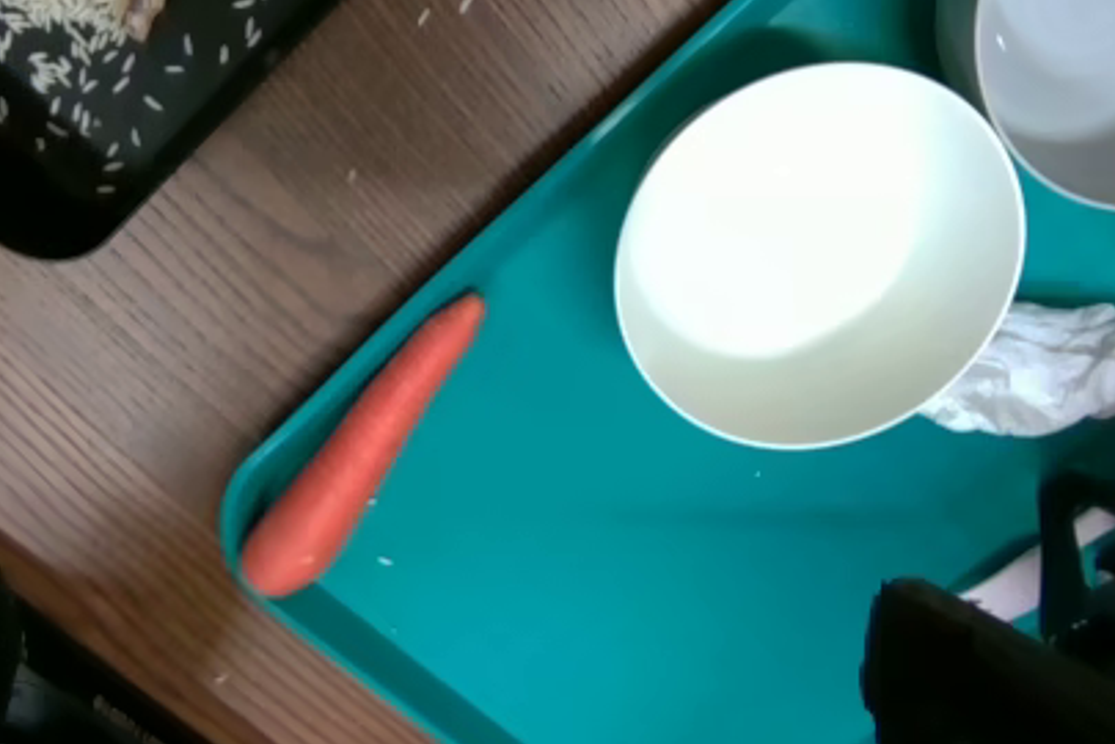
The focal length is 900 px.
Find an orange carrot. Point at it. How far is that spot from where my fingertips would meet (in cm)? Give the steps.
Where the fingertips would meet: pixel (436, 611), depth: about 9.5 cm
Orange carrot: pixel (304, 530), depth: about 31.5 cm
Ahead = object depth - fingertip depth = 31.5 - 9.5 = 22.0 cm
Right of the fingertips: about -4.9 cm
Down from the fingertips: about 4.9 cm
Distance = sqrt(ahead^2 + right^2 + down^2) = sqrt(22.0^2 + (-4.9)^2 + 4.9^2) = 23.1 cm
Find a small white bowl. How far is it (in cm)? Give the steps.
Location: (821, 238)
Edges: (819, 67), (819, 445)
Size in pixels = 445 - 67 = 378 px
Physical size: about 11.7 cm
Depth = focal length * physical size / size in pixels = 900 * 11.7 / 378 = 27.9 cm
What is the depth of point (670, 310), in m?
0.303
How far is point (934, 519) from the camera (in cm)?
34.7
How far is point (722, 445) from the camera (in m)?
0.335
